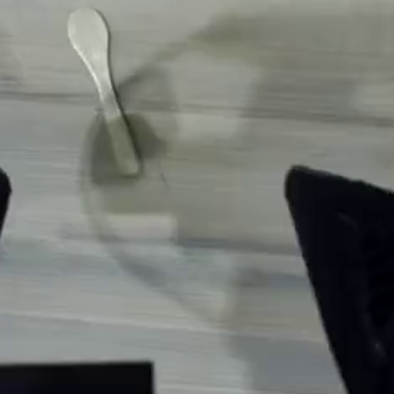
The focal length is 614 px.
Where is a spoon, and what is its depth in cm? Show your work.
Position in the image: (106, 88)
Edges: (82, 9), (123, 173)
Span in the image = sqrt((123 - 82)**2 + (173 - 9)**2) = 169 px
Physical span ~ 10.9 cm
Distance = focal length * physical span / span in the image = 614 * 10.9 / 169 = 39.6 cm
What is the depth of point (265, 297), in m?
0.41
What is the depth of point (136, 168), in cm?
40.1
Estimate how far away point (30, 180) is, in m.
0.41
